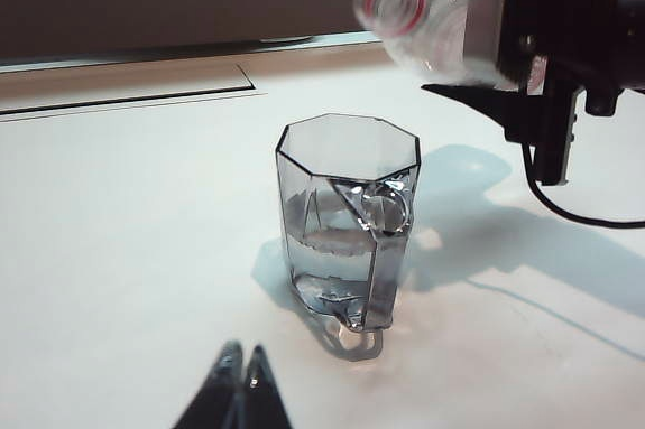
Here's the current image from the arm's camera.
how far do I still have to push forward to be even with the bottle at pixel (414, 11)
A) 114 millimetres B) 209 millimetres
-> B) 209 millimetres
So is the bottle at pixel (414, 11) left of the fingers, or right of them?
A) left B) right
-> B) right
